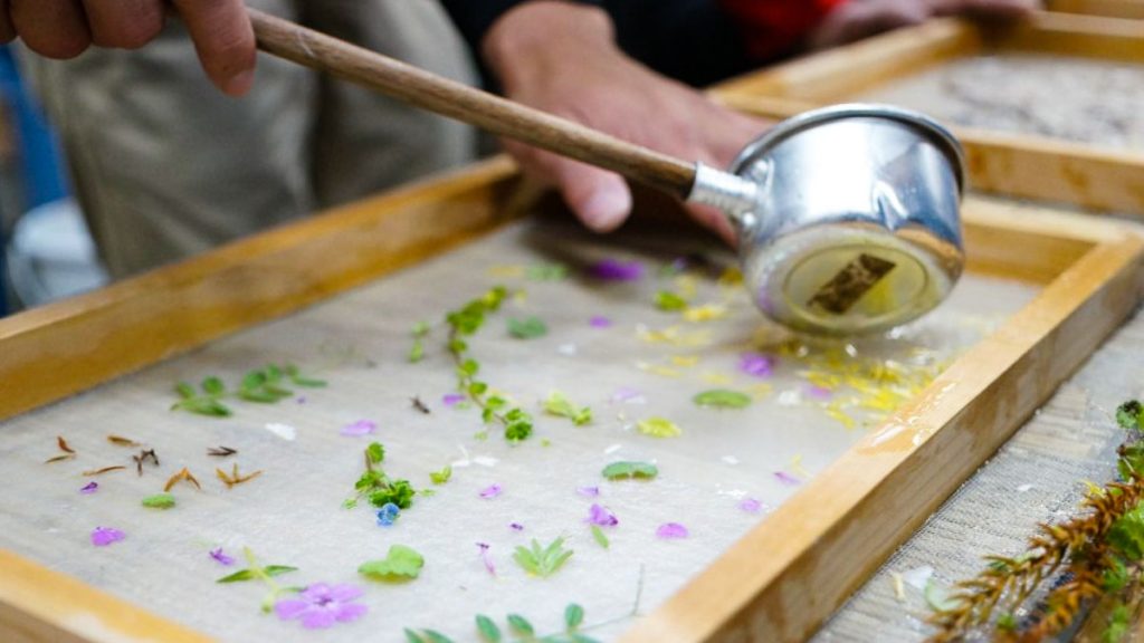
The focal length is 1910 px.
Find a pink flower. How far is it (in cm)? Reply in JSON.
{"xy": [323, 605], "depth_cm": 78.5}
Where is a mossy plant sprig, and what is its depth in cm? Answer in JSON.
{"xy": [472, 367], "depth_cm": 99.2}
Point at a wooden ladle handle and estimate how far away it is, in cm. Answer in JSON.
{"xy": [470, 105], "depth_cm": 97.1}
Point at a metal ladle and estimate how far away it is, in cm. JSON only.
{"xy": [779, 192], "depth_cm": 96.6}
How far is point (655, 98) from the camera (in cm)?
120.1
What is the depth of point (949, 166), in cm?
98.8
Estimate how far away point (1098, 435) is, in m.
0.915
